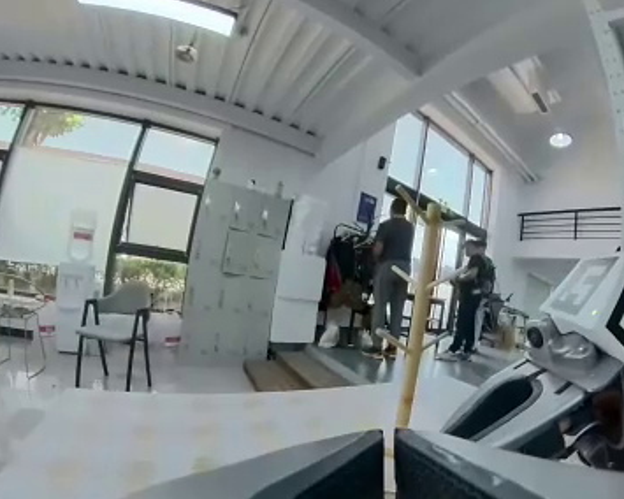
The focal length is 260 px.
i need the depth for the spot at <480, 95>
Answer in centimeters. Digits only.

455.6

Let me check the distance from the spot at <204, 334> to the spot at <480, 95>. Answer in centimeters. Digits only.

633.3

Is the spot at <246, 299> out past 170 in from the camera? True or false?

False

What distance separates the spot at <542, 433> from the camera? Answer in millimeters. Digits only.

90

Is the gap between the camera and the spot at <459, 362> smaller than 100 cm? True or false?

False

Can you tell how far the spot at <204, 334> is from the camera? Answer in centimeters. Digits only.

263.6

